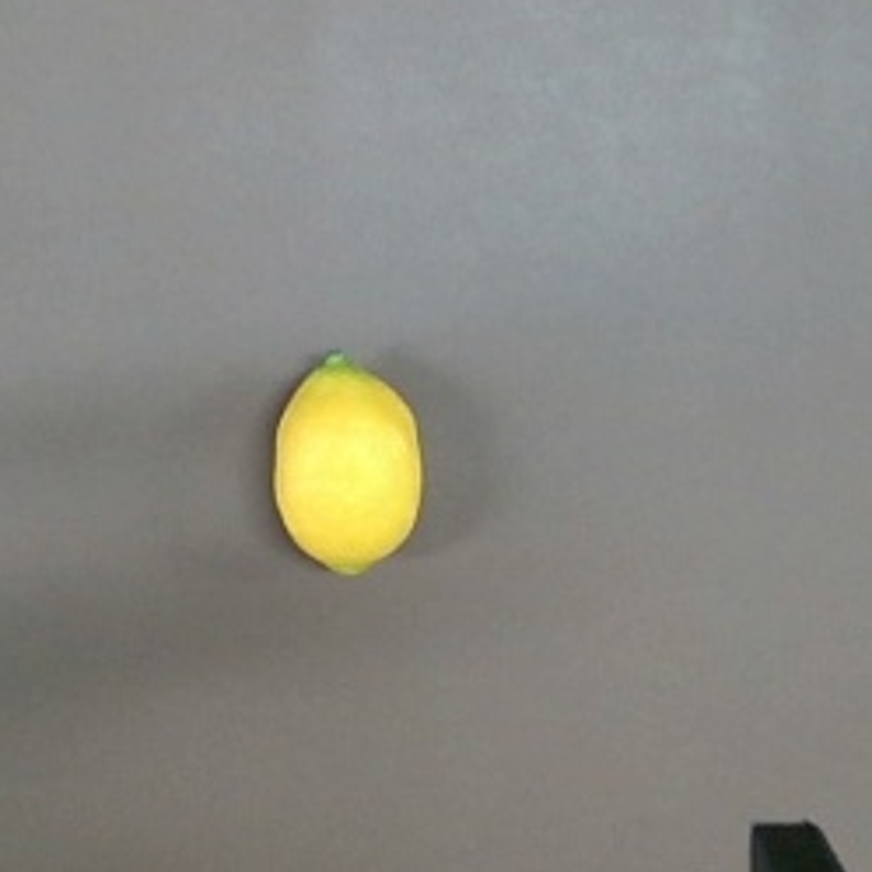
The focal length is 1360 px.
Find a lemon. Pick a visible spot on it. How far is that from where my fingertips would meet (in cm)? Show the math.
Where the fingertips would meet: pixel (357, 845), depth ≈ 16.4 cm
Lemon: pixel (348, 450), depth ≈ 55.0 cm
Ahead = object depth - fingertip depth = 55.0 - 16.4 = 38.6 cm
Right of the fingertips ≈ -2.9 cm
Down from the fingertips ≈ -2.0 cm
Straight-line distance = √(ahead² + right² + down²) = √(38.6² + (-2.9)² + (-2.0)²) = 38.8 cm
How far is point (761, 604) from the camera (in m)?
0.616
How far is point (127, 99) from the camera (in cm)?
58.1
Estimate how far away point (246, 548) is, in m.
0.605
